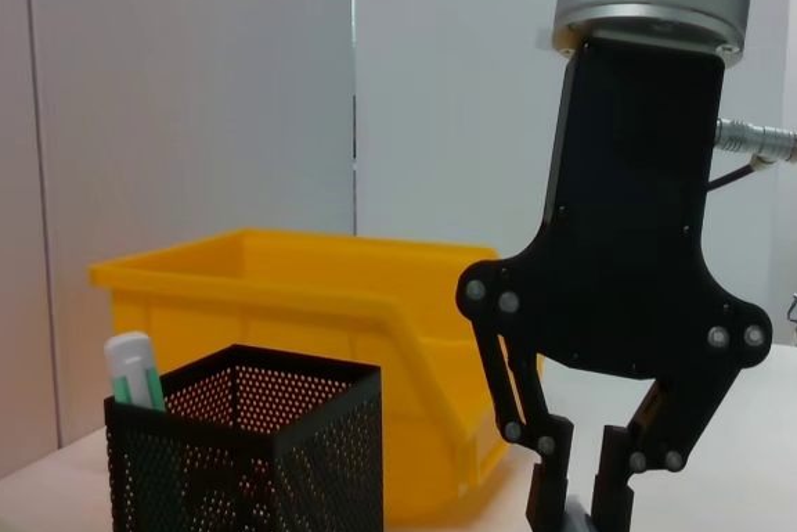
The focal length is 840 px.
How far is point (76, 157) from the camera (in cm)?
51.3
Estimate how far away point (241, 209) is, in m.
0.679
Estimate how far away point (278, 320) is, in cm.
41.8
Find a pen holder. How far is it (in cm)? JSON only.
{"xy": [262, 460], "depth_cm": 26.5}
